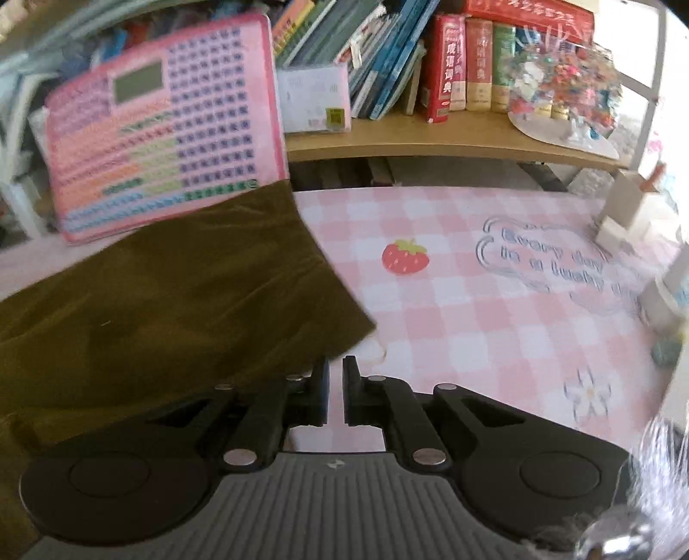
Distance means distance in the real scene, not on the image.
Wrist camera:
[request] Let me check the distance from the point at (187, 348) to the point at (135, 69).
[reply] 32.2 cm.
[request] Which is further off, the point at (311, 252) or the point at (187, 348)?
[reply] The point at (311, 252).
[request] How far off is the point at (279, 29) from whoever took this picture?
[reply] 27.4 cm.
